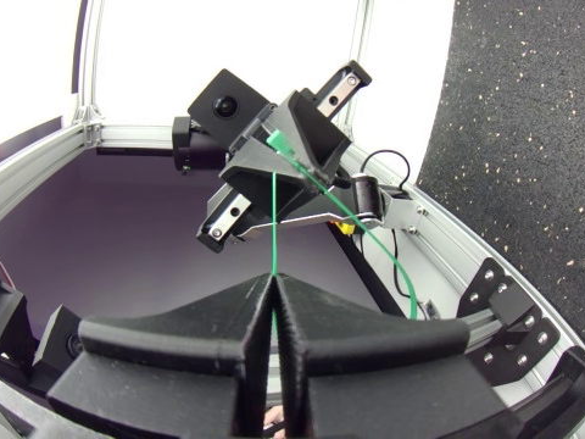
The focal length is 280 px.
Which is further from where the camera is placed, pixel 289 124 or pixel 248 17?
pixel 248 17

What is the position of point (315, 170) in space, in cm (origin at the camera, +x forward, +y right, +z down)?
(9.9, 0.8, -1.8)

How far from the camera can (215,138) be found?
0.19 metres

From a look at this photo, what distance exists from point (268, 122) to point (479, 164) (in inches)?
13.76

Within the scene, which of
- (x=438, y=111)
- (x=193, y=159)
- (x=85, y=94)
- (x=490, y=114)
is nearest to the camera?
(x=193, y=159)

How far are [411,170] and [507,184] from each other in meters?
0.24

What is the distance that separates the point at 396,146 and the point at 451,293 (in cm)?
32.9

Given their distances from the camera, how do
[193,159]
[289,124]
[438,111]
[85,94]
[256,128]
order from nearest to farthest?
1. [289,124]
2. [256,128]
3. [193,159]
4. [438,111]
5. [85,94]

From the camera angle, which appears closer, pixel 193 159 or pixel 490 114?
pixel 193 159

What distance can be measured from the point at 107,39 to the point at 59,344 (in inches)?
30.96

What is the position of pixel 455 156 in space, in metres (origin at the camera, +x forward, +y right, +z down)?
(0.389, 0.267, -0.099)

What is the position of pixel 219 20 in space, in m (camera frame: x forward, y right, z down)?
(0.575, -0.186, -0.525)

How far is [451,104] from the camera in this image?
383 mm

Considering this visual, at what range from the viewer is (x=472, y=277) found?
1.079 feet

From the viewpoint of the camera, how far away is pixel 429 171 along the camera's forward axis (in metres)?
0.45

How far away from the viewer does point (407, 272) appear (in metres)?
0.52

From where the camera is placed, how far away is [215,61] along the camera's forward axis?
24.95 inches

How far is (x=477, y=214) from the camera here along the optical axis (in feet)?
1.14

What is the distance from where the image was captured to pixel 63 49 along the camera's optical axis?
40.2 cm

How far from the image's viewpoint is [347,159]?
0.72 metres

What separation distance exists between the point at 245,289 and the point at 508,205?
37.4 cm

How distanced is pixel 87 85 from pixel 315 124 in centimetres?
73.8

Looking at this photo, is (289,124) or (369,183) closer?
(289,124)
